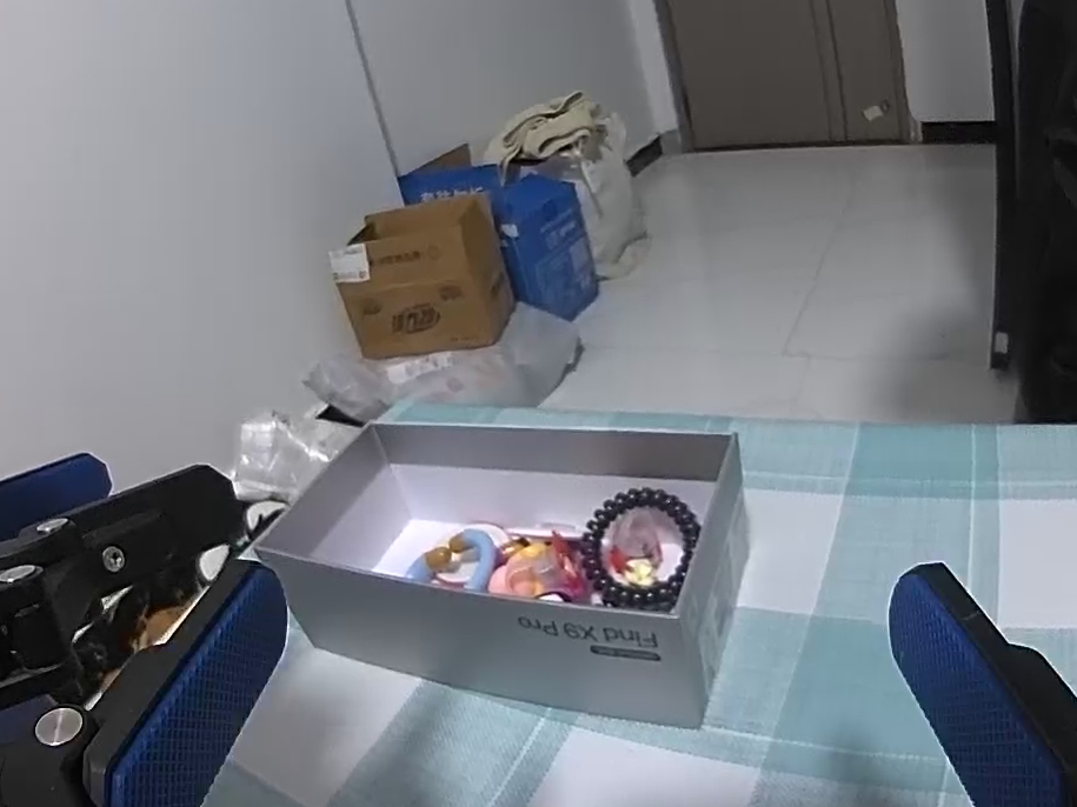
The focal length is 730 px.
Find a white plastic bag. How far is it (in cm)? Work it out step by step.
Position in the image: (536, 351)
Opposite edges: (337, 409), (579, 340)
Apparent span = sqrt((579 - 337)^2 + (409 - 340)^2) = 252 px
Actual span ≈ 45.8 cm
Distance = focal length * actual span / apparent span = 730 * 45.8 / 252 = 132.7 cm
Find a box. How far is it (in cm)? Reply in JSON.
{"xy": [405, 484], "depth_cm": 35.7}
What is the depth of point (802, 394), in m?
1.140
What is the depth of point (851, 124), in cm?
231.6
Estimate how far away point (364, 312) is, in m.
1.226
